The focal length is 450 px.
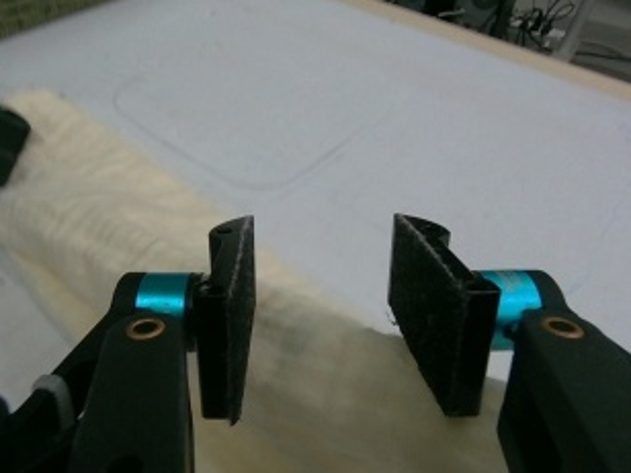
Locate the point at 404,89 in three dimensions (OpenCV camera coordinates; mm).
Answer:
(58, -97, 299)

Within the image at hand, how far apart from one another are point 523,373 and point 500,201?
0.178 meters

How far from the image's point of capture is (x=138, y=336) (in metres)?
0.063

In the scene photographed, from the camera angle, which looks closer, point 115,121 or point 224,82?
point 115,121

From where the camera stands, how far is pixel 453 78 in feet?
1.019

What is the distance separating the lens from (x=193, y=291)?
75 mm

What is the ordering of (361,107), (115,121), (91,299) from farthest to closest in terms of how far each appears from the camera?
(361,107) → (115,121) → (91,299)

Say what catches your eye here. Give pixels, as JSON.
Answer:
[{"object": "cloth", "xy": [326, 392]}]

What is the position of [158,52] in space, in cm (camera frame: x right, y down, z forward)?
(-11.3, -13.3, 31.2)

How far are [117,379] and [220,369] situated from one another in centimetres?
2.2

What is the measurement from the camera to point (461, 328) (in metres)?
0.074

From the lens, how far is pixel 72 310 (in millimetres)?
168

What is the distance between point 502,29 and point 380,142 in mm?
1692

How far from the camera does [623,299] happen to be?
0.647 ft

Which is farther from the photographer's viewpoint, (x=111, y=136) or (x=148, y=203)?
(x=111, y=136)

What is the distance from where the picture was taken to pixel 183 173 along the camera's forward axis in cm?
22.9

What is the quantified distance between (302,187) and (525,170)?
0.401 ft

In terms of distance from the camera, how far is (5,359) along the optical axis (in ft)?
0.509
